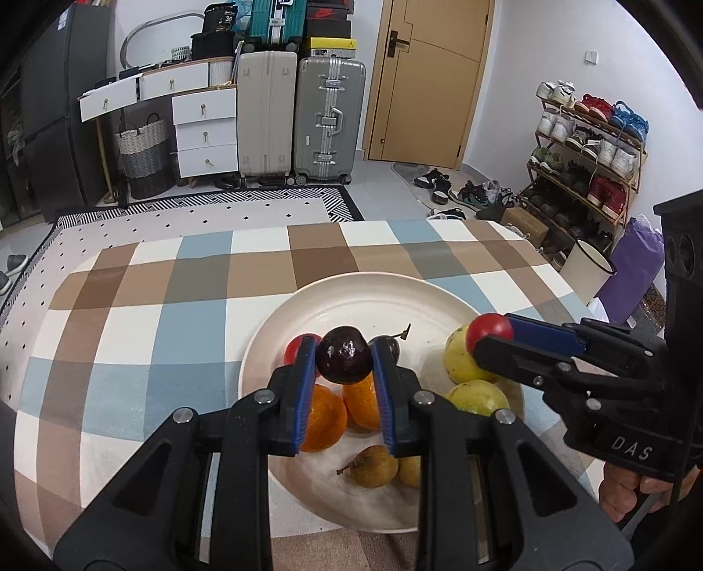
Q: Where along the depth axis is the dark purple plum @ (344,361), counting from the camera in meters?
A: 0.111
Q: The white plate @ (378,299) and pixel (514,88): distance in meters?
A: 2.371
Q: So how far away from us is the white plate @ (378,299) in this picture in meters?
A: 0.233
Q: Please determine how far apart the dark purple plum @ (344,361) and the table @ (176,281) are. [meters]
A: 0.211
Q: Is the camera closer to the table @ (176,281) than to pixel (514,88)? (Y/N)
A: Y
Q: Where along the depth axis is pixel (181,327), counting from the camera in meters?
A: 0.198
